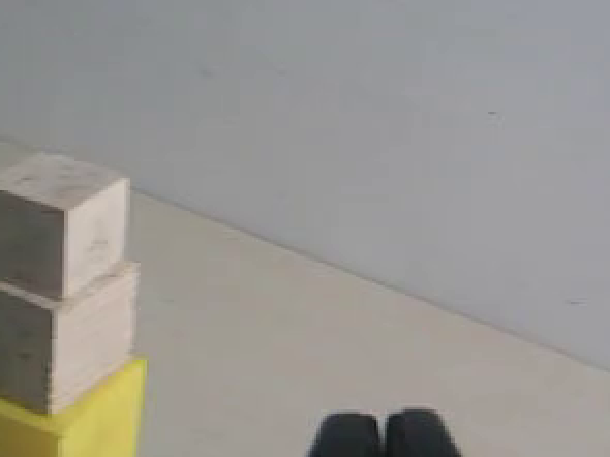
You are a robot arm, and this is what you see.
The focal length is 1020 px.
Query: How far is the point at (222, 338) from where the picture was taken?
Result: Approximately 28.6 in.
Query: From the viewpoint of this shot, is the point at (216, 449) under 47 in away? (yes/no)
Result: Yes
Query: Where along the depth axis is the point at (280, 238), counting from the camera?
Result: It's roughly 33.7 in from the lens.
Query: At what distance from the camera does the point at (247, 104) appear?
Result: Roughly 32.5 in.
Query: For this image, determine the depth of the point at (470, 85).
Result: About 28.5 in.
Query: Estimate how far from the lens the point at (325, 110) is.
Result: Roughly 31.2 in from the viewpoint.
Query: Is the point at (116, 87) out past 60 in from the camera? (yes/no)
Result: No
